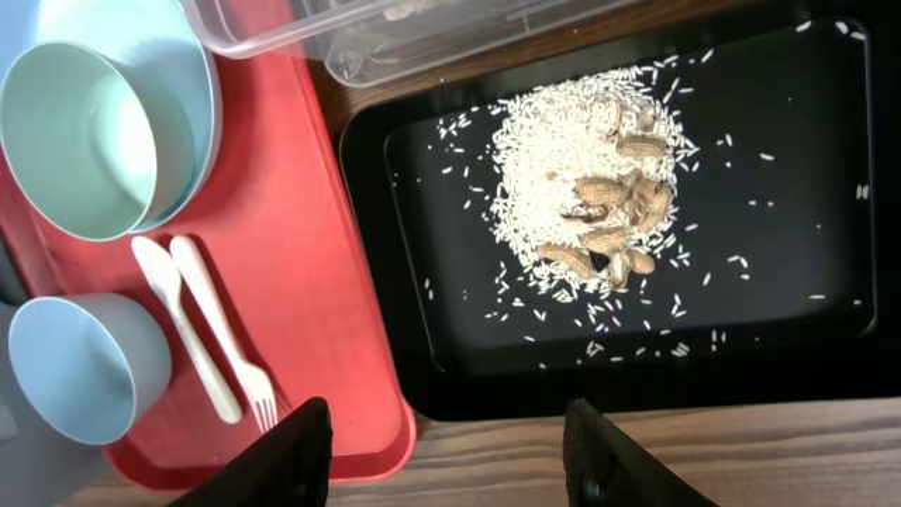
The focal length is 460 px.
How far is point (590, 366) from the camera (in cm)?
27.9
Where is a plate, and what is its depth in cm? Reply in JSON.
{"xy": [135, 30], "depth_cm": 29.6}
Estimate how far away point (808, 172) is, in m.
0.228
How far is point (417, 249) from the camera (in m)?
0.290
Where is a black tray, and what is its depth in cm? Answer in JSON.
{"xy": [808, 349], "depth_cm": 24.6}
